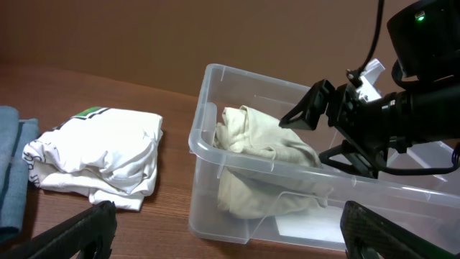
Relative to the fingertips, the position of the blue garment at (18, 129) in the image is higher.
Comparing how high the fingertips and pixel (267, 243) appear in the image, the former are higher.
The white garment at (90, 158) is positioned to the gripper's left.
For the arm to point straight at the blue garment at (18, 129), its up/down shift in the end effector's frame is 62 mm down.
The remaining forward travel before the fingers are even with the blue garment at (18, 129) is 203 mm.
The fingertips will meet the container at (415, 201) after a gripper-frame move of 189 mm right, 96 mm down and 109 mm forward.
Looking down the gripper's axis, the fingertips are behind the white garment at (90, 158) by 162 mm.
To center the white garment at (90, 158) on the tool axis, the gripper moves 167 mm left and 80 mm down.
